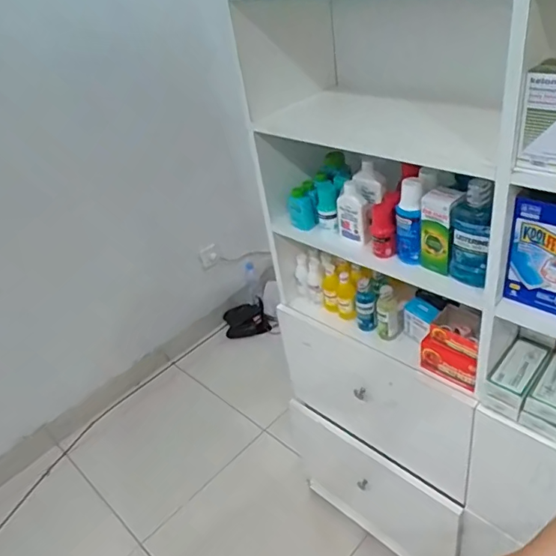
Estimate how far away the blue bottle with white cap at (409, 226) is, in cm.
81.3
